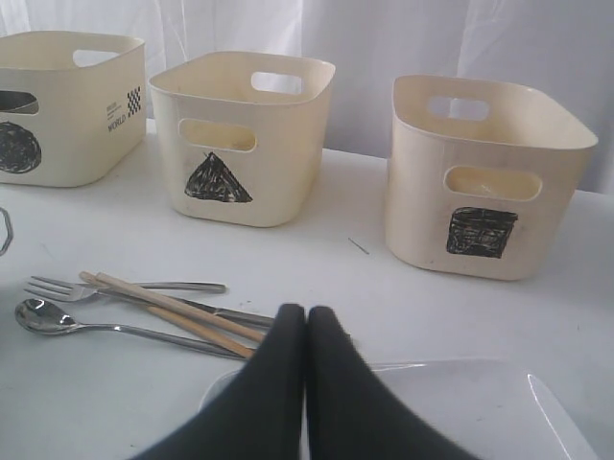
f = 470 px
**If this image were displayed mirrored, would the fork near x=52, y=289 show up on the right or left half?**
right

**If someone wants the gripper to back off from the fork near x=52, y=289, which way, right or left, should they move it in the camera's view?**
right

